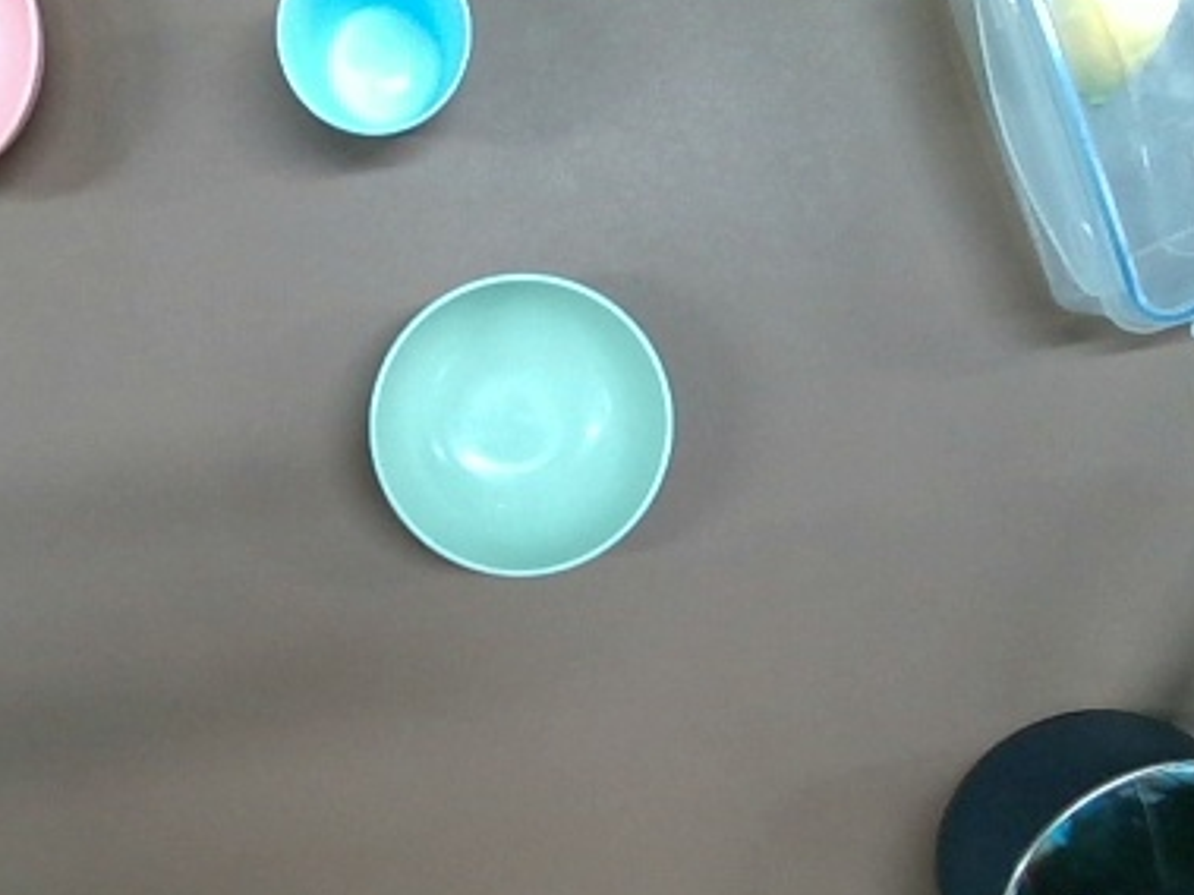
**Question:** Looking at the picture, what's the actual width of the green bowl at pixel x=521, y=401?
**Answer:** 14.0 cm

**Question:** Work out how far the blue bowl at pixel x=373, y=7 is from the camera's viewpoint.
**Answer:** 53.9 cm

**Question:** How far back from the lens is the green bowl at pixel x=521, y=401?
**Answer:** 59.0 cm

